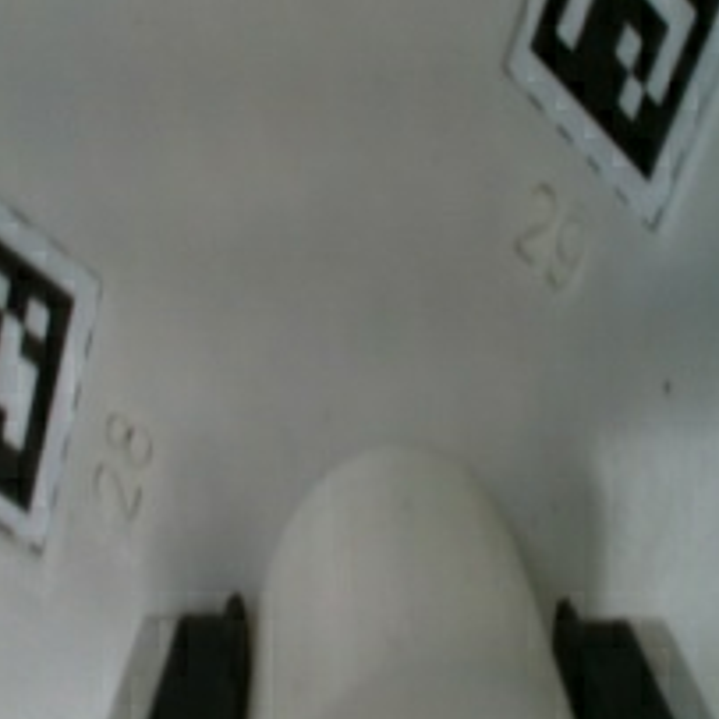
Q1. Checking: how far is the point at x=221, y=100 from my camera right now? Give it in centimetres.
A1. ~6.8 cm

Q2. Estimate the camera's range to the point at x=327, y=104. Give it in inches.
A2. ~2.7 in

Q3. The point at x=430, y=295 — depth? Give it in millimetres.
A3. ~75 mm

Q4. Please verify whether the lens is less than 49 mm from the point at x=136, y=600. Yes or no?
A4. no

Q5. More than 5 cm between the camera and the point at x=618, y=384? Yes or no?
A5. yes

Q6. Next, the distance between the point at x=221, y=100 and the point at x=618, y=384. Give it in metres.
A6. ~0.058 m

